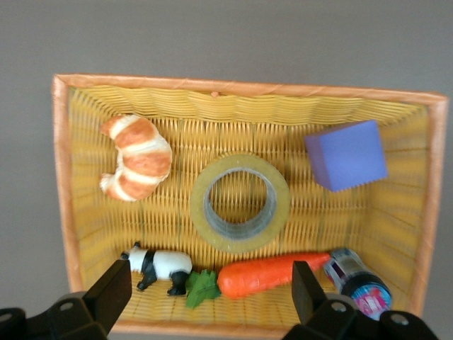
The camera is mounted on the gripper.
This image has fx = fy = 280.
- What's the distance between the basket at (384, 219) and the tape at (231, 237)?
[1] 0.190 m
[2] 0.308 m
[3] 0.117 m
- 1
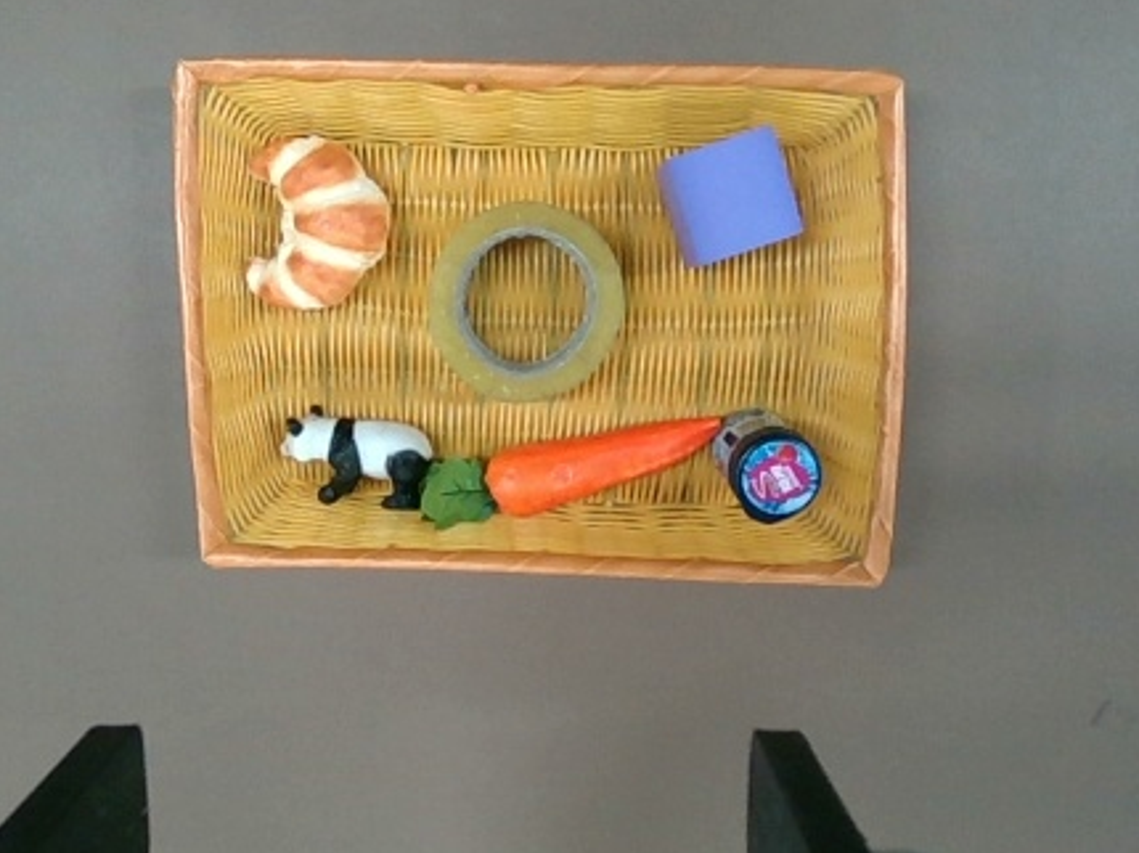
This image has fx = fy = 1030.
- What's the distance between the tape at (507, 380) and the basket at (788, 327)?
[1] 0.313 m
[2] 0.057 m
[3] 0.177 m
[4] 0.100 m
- 3
